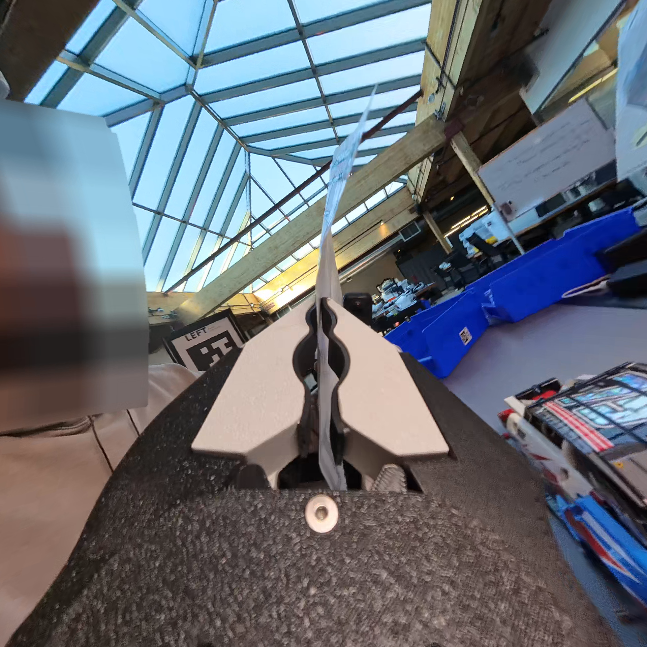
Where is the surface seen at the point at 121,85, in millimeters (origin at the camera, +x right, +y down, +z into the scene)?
(-2895, -3413, 3897)

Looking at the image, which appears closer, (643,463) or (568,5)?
(643,463)

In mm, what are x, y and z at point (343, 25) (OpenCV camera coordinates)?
(306, -4481, 4076)

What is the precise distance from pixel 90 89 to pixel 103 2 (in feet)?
3.542

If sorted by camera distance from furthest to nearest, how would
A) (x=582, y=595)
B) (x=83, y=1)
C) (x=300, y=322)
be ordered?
(x=83, y=1) → (x=300, y=322) → (x=582, y=595)

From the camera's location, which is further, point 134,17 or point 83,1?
point 134,17

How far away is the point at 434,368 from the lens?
1.679 feet

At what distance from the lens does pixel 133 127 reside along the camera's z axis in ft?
14.750

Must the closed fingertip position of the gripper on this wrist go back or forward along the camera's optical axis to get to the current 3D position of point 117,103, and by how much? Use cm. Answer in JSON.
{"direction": "forward", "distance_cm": 390.0}

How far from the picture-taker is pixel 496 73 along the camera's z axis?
4779 mm

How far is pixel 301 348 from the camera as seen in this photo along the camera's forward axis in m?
0.099

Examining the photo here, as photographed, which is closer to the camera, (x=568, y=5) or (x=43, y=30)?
(x=43, y=30)

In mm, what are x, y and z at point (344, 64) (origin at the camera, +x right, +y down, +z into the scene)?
(366, -4573, 4799)

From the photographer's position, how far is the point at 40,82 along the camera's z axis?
3.097 m

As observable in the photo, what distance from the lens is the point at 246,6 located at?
12.442 ft

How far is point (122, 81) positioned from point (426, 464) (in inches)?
234.58

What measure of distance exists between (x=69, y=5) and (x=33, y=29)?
0.224 m

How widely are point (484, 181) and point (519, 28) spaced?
3.749 m

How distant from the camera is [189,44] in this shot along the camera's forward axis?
4.076 m

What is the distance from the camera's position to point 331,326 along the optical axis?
0.376ft

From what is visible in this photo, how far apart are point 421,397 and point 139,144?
255.03 inches

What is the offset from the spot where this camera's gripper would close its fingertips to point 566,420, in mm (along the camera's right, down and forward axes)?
(147, 73, 11)

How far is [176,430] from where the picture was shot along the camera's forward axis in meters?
0.068

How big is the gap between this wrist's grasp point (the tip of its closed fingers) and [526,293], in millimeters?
606

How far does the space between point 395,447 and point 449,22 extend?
5.606 metres

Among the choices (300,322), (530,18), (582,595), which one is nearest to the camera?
(582,595)

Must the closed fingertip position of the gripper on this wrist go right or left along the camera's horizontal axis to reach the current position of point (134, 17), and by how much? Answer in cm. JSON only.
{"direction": "left", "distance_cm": 220.3}
